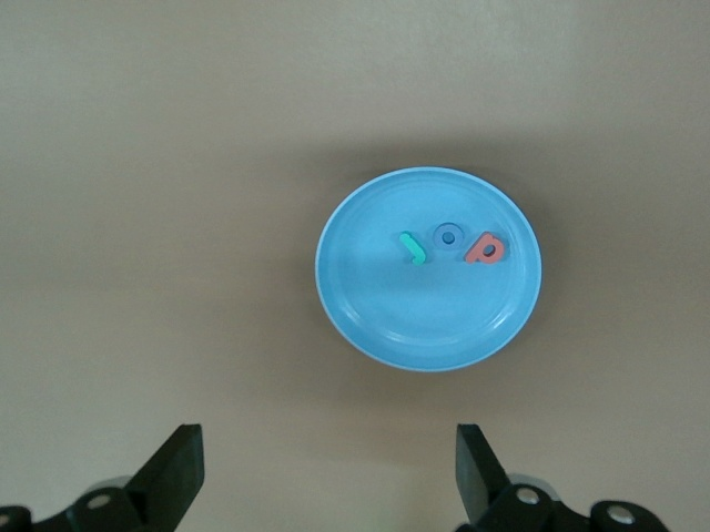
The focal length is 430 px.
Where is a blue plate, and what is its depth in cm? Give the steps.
Location: (429, 265)
Opposite edges: (315, 269), (540, 269)
Size in pixels = 540 - 315 = 225 px
Actual size ≈ 19.4 cm
Distance = focal length × actual size / size in pixels = 430 × 19.4 / 225 = 37.1 cm
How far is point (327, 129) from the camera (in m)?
0.363
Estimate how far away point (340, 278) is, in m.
0.398
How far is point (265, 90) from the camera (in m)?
0.358
